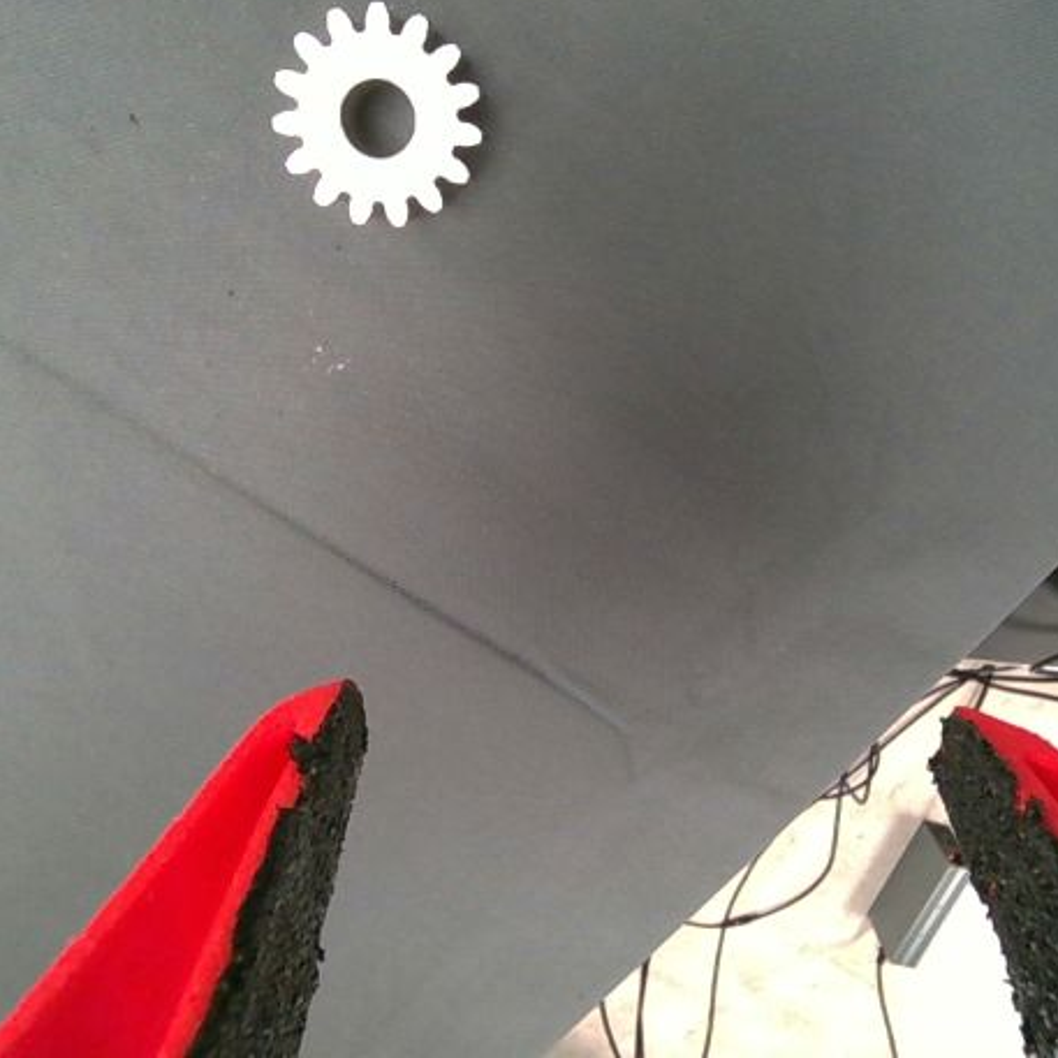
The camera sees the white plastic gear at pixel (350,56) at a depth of 175 mm.
